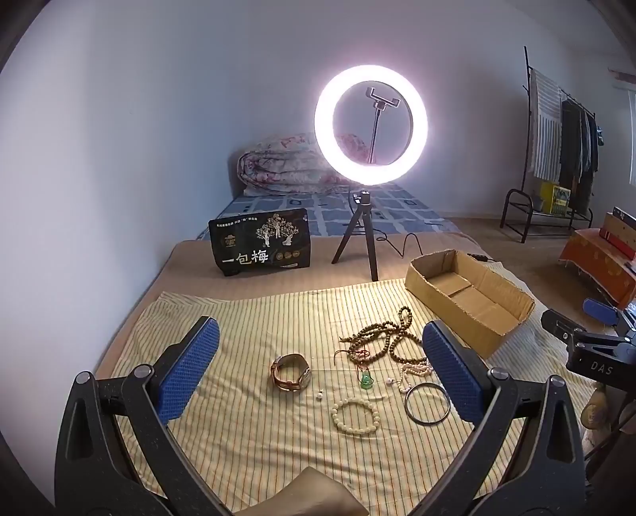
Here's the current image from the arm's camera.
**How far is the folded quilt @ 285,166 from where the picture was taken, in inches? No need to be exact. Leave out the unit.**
49

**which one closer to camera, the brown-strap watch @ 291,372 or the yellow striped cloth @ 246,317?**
brown-strap watch

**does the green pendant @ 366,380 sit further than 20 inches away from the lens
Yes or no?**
No.

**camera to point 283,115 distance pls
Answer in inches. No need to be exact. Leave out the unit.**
61

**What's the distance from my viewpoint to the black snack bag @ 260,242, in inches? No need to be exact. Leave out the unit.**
22

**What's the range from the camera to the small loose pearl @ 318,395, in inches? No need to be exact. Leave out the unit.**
12

